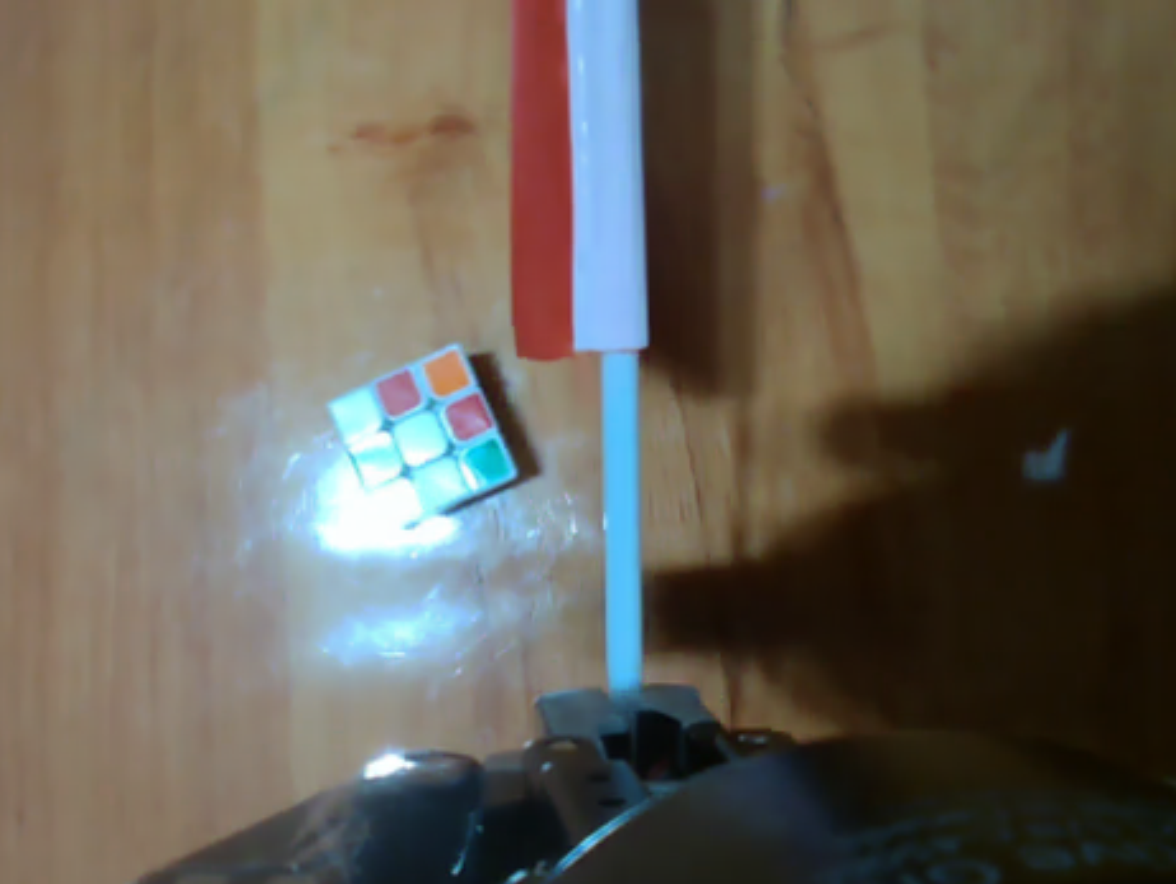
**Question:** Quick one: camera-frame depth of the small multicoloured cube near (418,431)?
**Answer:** 16.8 in.

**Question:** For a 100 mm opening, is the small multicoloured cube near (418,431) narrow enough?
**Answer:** Yes.

